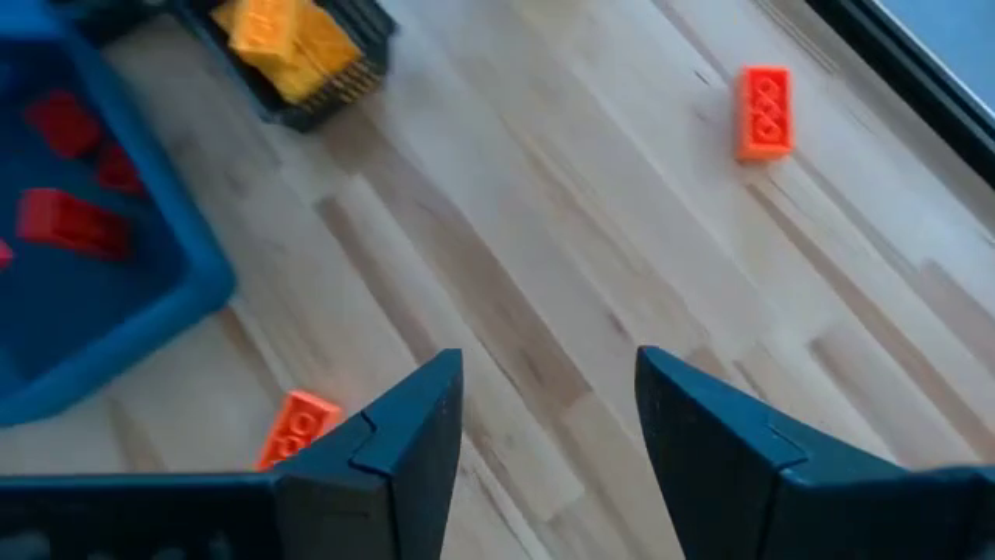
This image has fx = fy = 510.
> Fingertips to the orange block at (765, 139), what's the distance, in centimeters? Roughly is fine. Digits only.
33
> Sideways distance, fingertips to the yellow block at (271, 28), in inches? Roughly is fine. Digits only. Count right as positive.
-7
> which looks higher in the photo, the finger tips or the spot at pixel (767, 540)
the finger tips
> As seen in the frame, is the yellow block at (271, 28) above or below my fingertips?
above
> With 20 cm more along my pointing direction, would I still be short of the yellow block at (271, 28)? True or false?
true
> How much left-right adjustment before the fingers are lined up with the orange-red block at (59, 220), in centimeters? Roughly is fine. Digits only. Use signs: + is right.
-29
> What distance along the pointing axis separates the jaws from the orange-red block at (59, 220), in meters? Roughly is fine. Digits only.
0.21
